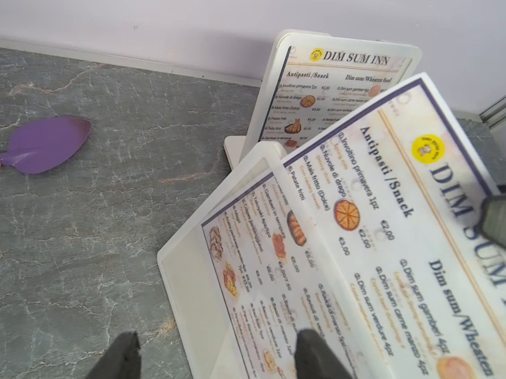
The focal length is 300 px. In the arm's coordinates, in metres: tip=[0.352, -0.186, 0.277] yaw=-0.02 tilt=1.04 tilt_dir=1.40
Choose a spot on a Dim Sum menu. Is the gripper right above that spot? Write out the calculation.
Dim Sum menu: pixel (478, 334)
Spot straight below the gripper: (146, 370)
Offset right in the picture ≈ 0.129 m
Offset up in the picture ≈ 0.009 m
Picture right, in the arm's axes = (cos(yaw), sin(yaw)) = (cos(-0.02), sin(-0.02)) = (1.000, -0.020)
Picture up, in the arm's axes = (-sin(yaw), cos(yaw)) = (0.020, 1.000)
Move = offset right * picture right + offset up * picture up = 0.129 * (1.000, -0.020) + 0.009 * (0.020, 1.000) = (0.129, 0.006) m
New position = tip + move = (0.352, -0.186) + (0.129, 0.006) = (0.481, -0.180) m
Distance to move = sqrt(0.129^2 + 0.006^2) = 0.129 m
Lined up (within 0.02 m)? 0.129 >= 0.02, so no
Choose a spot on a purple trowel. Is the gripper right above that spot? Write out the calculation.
Purple trowel: pixel (41, 145)
Spot straight below the gripper: (146, 370)
Offset right in the picture ≈ -0.159 m
Offset up in the picture ≈ 0.232 m
Picture right, in the arm's axes = (cos(yaw), sin(yaw)) = (cos(-0.02), sin(-0.02)) = (1.000, -0.020)
Picture up, in the arm's axes = (-sin(yaw), cos(yaw)) = (0.020, 1.000)
Move = offset right * picture right + offset up * picture up = -0.159 * (1.000, -0.020) + 0.232 * (0.020, 1.000) = (-0.154, 0.235) m
New position = tip + move = (0.352, -0.186) + (-0.154, 0.235) = (0.198, 0.049) m
Distance to move = sqrt((-0.154)^2 + 0.235^2) = 0.281 m
Lined up (within 0.02 m)? 0.281 >= 0.02, so no
